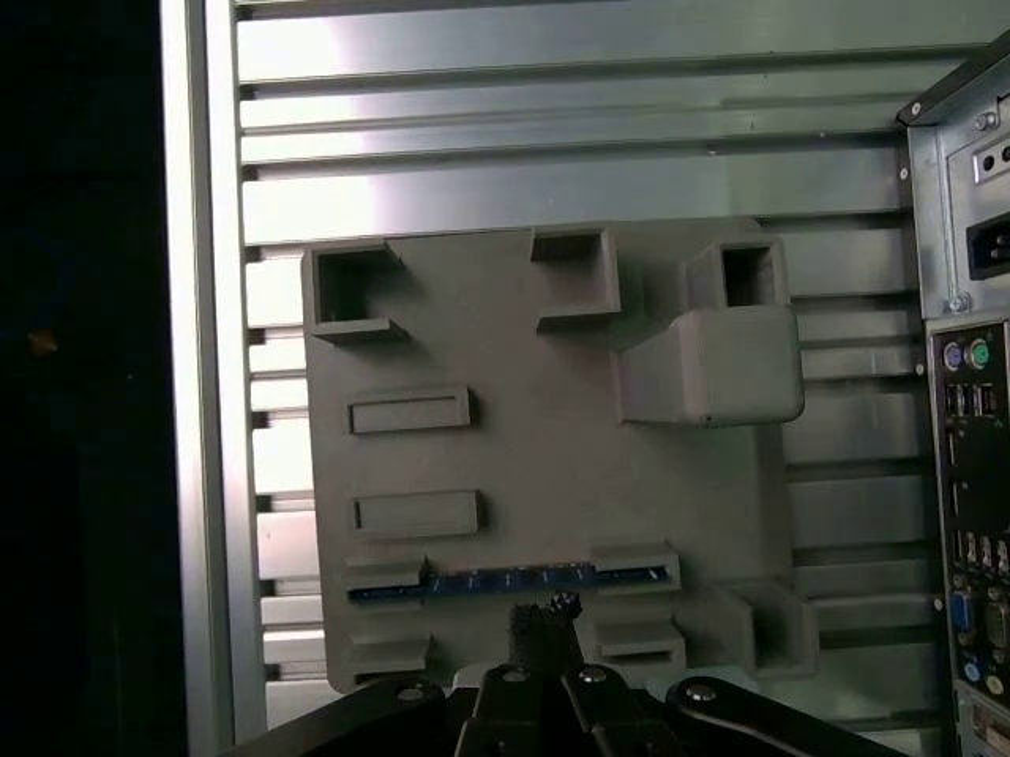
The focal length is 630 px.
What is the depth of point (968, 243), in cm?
27.2
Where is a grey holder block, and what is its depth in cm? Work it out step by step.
Location: (415, 409)
Edges: (346, 414), (469, 405)
Apparent span = √((469 − 346)² + (414 − 405)²) = 123 px
True span ≈ 5.5 cm
Distance from the camera = focal length × true span / apparent span = 630 × 5.5 / 123 = 28.2 cm
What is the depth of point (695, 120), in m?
0.299
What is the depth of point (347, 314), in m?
0.286
